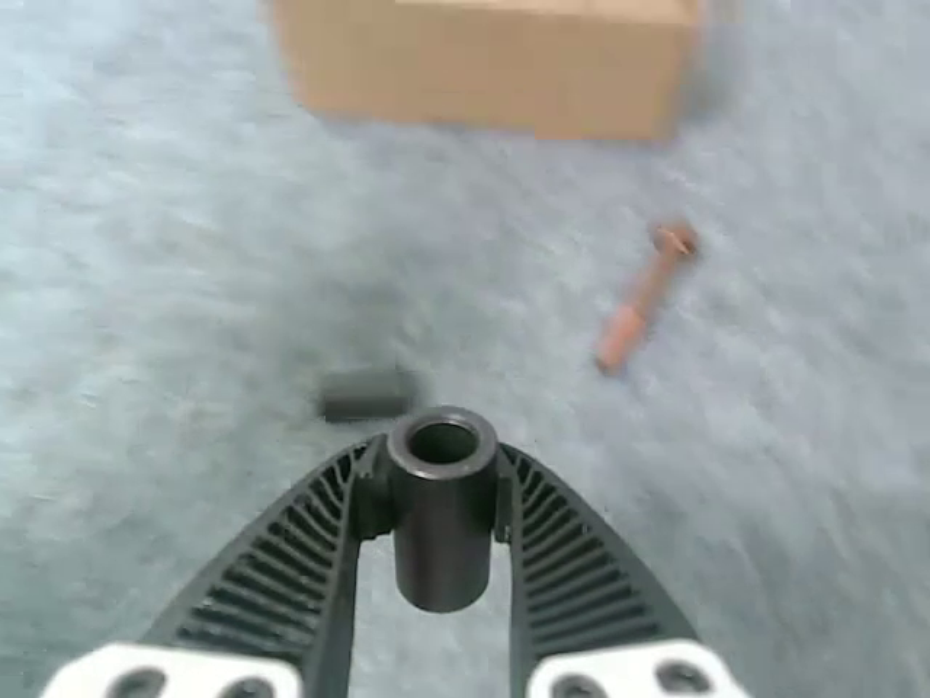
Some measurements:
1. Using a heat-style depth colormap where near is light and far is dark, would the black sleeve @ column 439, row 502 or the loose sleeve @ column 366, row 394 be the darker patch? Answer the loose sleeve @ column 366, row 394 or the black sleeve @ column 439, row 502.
the loose sleeve
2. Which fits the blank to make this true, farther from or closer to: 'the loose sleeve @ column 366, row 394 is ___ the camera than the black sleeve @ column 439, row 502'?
farther from
